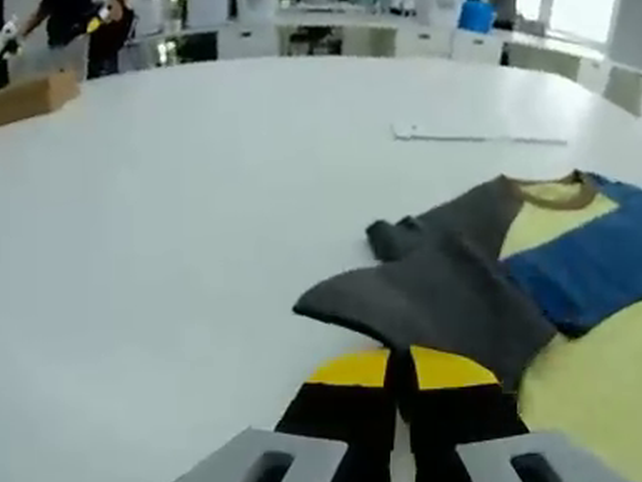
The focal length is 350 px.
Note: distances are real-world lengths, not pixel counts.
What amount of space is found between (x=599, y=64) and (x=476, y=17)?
4.135ft

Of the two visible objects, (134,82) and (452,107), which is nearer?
(452,107)

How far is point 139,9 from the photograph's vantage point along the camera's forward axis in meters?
1.721

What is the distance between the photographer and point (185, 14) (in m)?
1.784

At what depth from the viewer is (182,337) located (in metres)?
0.215

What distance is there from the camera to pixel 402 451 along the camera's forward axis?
6.05 inches

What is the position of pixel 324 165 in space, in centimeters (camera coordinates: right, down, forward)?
(0.3, -8.2, 38.5)

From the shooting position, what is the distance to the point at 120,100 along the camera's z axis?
0.659 m

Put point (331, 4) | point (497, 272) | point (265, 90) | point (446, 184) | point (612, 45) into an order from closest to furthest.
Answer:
point (497, 272), point (446, 184), point (265, 90), point (612, 45), point (331, 4)

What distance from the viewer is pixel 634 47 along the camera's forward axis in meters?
2.392

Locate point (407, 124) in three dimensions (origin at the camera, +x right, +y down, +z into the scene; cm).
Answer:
(12.1, -16.7, 47.8)

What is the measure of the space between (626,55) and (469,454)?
15.722 ft

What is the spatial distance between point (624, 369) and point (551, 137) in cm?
42.9

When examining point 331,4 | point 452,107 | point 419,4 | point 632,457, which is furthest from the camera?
point 331,4

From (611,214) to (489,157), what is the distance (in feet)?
0.560

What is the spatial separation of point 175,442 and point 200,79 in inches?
30.65

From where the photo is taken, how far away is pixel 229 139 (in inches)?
17.91

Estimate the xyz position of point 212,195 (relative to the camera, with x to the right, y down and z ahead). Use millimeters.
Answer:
(-110, -42, 344)

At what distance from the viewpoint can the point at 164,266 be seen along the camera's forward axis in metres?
0.268

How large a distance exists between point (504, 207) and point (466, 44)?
2244mm

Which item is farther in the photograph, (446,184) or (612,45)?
(612,45)

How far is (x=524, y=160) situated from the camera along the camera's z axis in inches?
15.55

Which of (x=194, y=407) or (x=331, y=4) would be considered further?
(x=331, y=4)
